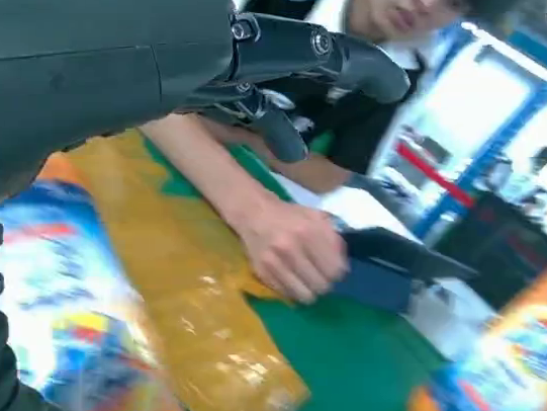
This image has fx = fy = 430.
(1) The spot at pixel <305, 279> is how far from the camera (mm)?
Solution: 428 mm
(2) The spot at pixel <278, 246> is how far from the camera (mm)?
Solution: 420 mm
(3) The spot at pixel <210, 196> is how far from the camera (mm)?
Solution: 484 mm
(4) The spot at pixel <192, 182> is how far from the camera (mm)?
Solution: 502 mm
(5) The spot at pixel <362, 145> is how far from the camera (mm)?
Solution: 710 mm
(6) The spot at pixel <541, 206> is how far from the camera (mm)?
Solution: 2249 mm
